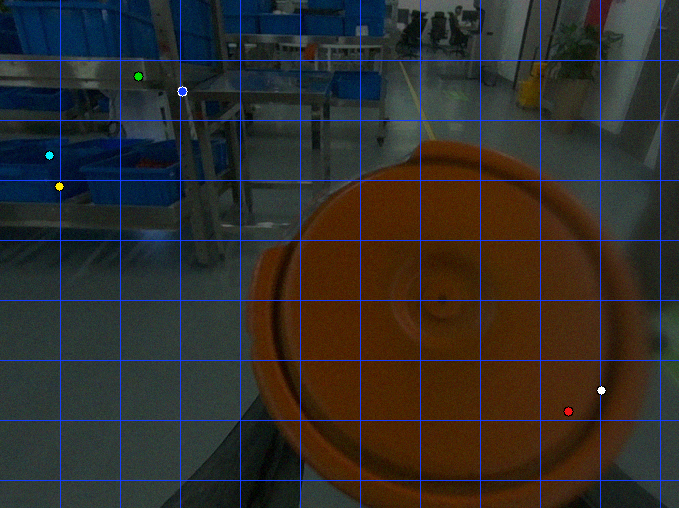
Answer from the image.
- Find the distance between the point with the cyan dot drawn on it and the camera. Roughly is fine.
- approx. 2.13m
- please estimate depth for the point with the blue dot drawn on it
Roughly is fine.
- approx. 1.65m
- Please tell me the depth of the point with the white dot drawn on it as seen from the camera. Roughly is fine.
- approx. 0.06m
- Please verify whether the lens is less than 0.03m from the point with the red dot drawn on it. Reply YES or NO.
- NO
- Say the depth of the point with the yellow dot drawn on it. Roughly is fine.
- approx. 1.81m
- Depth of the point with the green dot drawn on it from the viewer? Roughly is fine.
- approx. 1.47m
